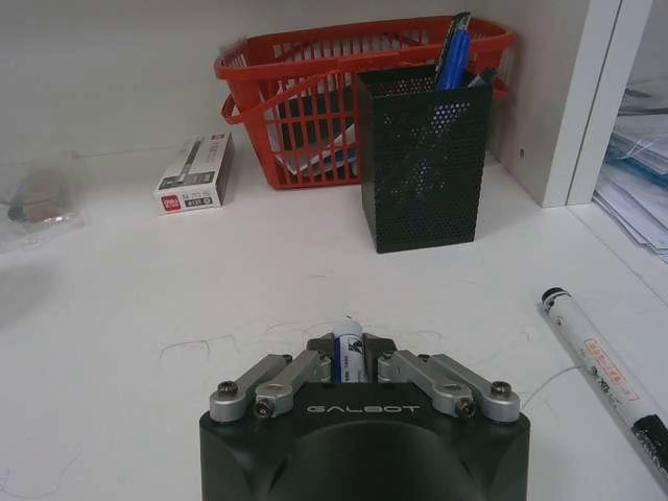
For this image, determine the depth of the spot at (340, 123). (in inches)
13.5 inches
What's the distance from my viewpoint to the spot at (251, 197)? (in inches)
15.3 inches
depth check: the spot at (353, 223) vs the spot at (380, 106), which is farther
the spot at (353, 223)
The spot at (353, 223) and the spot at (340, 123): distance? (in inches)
3.4 inches
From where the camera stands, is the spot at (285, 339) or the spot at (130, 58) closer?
the spot at (285, 339)
